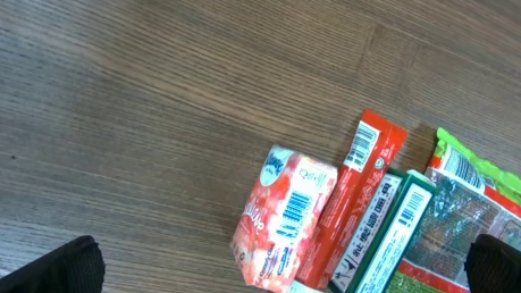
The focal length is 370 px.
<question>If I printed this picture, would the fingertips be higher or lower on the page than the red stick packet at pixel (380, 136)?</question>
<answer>The fingertips are lower in the picture.</answer>
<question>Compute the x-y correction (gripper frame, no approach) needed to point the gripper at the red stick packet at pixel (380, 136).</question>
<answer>To line the gripper up with the red stick packet at pixel (380, 136) in its own frame, it should move 6.5 cm right and 4.6 cm down.</answer>
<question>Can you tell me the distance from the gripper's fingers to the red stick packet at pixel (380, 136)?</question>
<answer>The red stick packet at pixel (380, 136) is 17.3 cm away.</answer>
